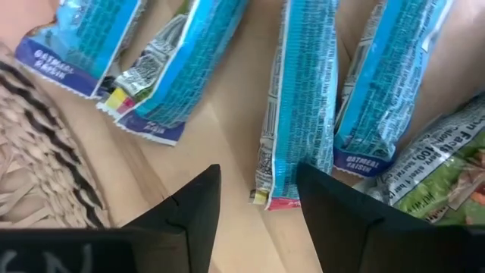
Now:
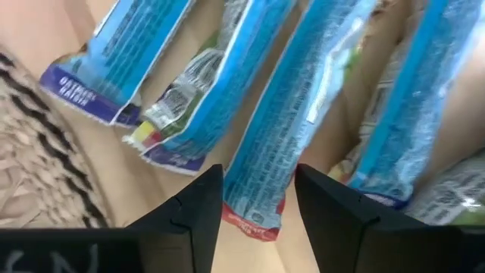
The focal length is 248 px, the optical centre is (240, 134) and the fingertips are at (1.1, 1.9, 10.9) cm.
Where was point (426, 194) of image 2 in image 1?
[405, 152]
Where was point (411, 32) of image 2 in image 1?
out of view
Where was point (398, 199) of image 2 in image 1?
[382, 160]
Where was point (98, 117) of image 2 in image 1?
[77, 91]
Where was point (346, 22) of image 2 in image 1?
out of view
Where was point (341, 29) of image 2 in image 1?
out of view
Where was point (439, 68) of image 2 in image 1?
[421, 19]
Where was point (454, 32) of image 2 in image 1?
out of view
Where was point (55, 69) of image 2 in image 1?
[29, 42]
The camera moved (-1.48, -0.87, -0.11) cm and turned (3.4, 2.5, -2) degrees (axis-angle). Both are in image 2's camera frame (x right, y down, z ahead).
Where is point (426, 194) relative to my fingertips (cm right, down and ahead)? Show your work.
Match in image 1: (405, 152)
Lens distortion: small
Corrected for the turn = (405, 152) rotated by (-3.4, -2.5, 2) degrees = (390, 172)
Disparity in x = 390 - 426 = -36 px
Pixels from centre = 390 - 240 = 150 px
Depth = (focal length × move right - pixels from centre × move ahead) / disparity = (248 × (-1.48) - 150 × (-0.11)) / (-36) = (-367.04 - (-16.5)) / (-36) = -350.54 / (-36) = 9.7 cm
Right of the camera = (x - centre x) × depth / focal length = (426 - 240) × 9.7 / 248 = 7.3 cm
Down from the camera = (y - centre y) × depth / focal length = (194 - 134) × 9.7 / 248 = 2.3 cm
Offset = (right, down, depth) - fingertips = (7.3, 2.3, 9.7) - (1.1, 1.9, 10.9) = (6.2, 0.4, -1.2) cm
Between the fingers? no
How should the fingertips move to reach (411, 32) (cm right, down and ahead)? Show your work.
Match in image 1: out of view, so can't triangulate
Depth ≈ 9.8 cm
Right of the camera = (x - centre x) × depth / focal length = (411 - 240) × 9.8 / 248 = 6.8 cm
Down from the camera = (y - centre y) × depth / focal length = (32 - 134) × 9.8 / 248 = -4.0 cm
Offset = (right, down, depth) - fingertips = (6.8, -4.0, 9.8) - (1.1, 1.9, 10.9) = (5.7, -5.9, -1.1) cm
Between the fingers? no
